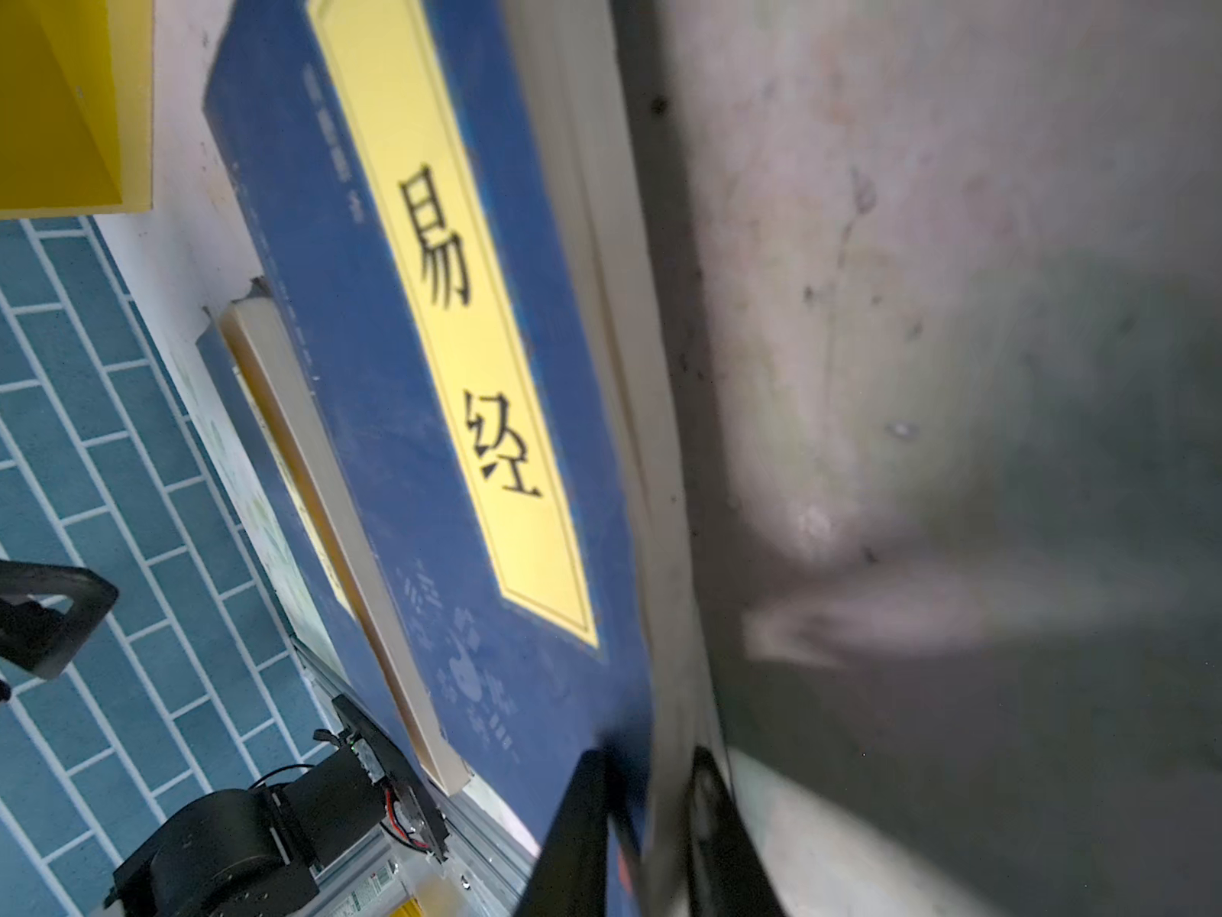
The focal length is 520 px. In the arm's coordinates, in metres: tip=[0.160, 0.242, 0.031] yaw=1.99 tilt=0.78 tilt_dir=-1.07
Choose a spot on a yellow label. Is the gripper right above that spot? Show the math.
Yellow label: pixel (375, 36)
Where the gripper would land: (694, 710)
Offset right in the image: about -0.042 m
Offset up in the image: about 0.103 m
Image right, in the arm's axes = (cos(yaw), sin(yaw)) = (cos(1.99), sin(1.99)) = (-0.407, 0.913)
Image up, in the arm's axes = (-sin(yaw), cos(yaw)) = (-0.913, -0.407)
Move = offset right * image right + offset up * image up = -0.042 * (-0.407, 0.913) + 0.103 * (-0.913, -0.407) = (-0.077, -0.080) m
New position = tip + move = (0.160, 0.242) + (-0.077, -0.080) = (0.083, 0.162) m
Distance to move = sqrt((-0.077)^2 + (-0.080)^2) = 0.111 m
Lined up (within 0.02 m)? 0.111 >= 0.02, so no
